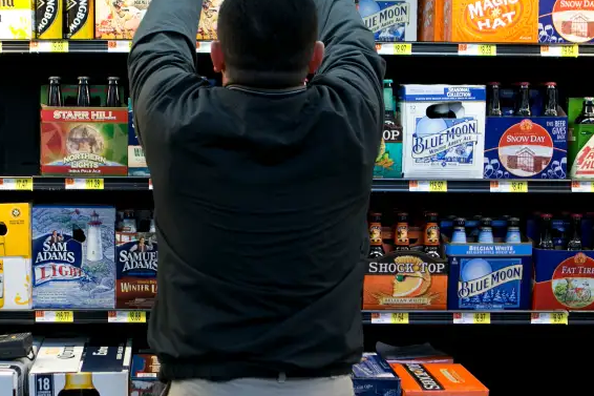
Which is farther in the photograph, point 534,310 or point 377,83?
point 534,310

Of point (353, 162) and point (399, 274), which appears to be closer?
point (353, 162)

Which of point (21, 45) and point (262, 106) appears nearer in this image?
point (262, 106)

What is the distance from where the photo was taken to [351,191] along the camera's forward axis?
1.80 m

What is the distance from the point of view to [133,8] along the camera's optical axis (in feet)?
10.5

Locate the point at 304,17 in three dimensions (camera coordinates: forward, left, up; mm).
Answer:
(1734, -15, 350)

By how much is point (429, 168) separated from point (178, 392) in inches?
70.1

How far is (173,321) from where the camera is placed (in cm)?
181

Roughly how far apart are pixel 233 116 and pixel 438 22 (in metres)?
1.87

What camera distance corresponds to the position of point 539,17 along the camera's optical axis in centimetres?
338

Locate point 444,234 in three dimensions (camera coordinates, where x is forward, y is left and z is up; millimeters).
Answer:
(3561, -584, -146)

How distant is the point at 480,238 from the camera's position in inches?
137

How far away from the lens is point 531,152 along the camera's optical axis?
11.2 ft

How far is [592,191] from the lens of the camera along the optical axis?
11.1 feet

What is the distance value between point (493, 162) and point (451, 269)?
439mm

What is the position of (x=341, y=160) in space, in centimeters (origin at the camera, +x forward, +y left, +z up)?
(175, -9, 7)

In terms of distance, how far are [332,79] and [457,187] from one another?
5.48 ft

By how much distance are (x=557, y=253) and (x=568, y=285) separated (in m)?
0.14

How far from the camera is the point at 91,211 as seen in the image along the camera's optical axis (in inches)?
131

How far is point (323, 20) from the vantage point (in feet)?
6.79

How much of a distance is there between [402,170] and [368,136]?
5.22 ft
